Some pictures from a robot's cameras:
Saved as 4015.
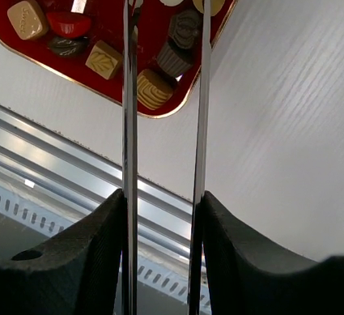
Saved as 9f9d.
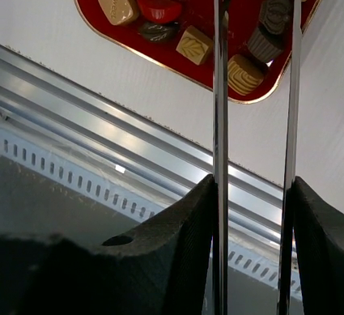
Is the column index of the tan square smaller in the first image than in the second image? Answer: yes
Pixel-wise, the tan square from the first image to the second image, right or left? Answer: right
